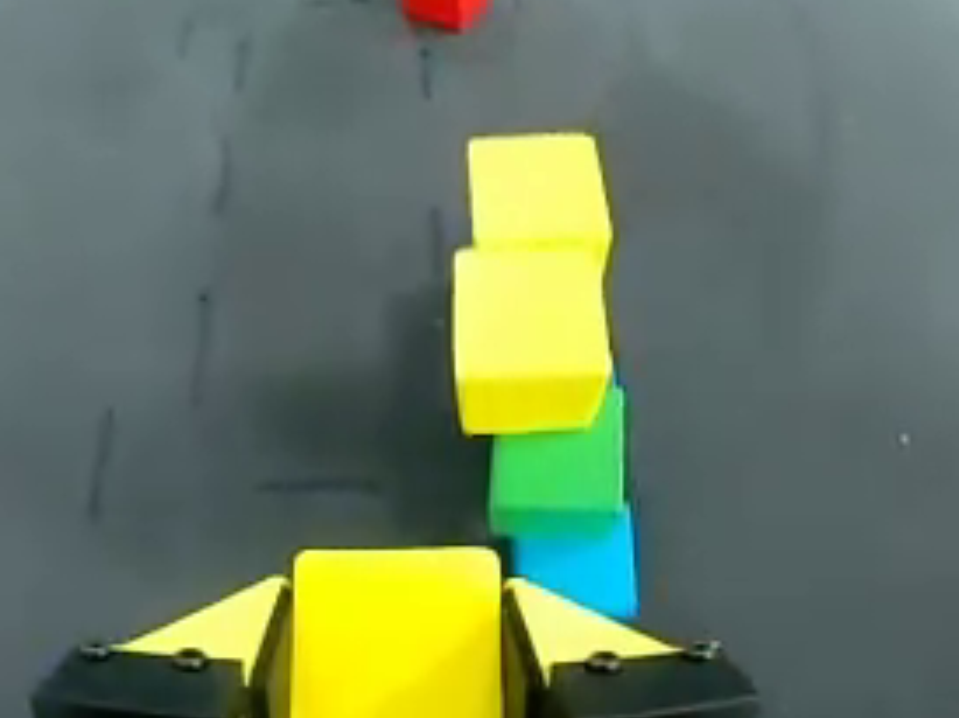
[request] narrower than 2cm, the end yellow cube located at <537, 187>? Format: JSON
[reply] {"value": false}
